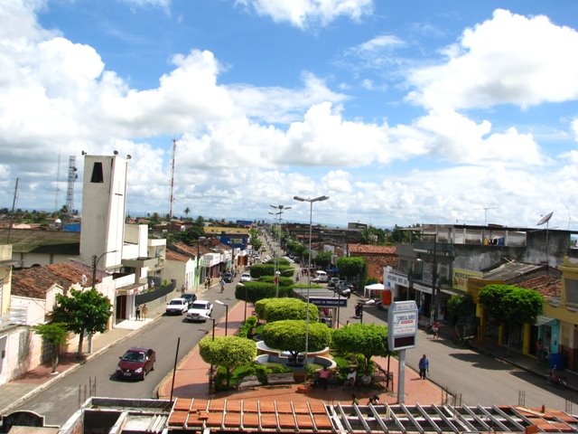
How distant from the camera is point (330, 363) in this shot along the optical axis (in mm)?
26078

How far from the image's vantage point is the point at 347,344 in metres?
22.6

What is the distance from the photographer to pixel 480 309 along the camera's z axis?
1378 inches

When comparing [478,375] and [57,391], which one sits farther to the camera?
[478,375]

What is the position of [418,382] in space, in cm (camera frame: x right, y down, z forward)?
(568, 722, 2458)

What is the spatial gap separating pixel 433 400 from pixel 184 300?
27716 mm

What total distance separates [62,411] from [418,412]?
11.9 metres

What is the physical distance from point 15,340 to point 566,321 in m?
25.2

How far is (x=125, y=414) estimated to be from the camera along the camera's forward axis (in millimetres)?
15547

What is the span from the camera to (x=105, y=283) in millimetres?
34562

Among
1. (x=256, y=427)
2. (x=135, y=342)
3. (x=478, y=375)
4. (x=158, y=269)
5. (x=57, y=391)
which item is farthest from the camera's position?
(x=158, y=269)

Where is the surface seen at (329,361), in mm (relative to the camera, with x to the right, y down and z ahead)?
(1896, 6796, 26453)

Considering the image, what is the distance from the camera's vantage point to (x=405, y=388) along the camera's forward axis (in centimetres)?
2342

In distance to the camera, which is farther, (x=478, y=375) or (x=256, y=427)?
(x=478, y=375)

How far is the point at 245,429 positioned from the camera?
14.7 m

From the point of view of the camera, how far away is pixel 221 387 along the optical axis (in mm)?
22016

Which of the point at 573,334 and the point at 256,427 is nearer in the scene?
the point at 256,427

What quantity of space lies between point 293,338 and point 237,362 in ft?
11.6

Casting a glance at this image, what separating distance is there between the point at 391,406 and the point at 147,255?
36.2m

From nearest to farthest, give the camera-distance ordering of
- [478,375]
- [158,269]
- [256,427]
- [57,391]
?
[256,427] → [57,391] → [478,375] → [158,269]

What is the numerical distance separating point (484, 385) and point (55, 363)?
731 inches

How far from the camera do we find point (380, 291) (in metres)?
57.8

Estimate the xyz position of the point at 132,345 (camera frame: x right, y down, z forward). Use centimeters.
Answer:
(-875, 719, 3133)
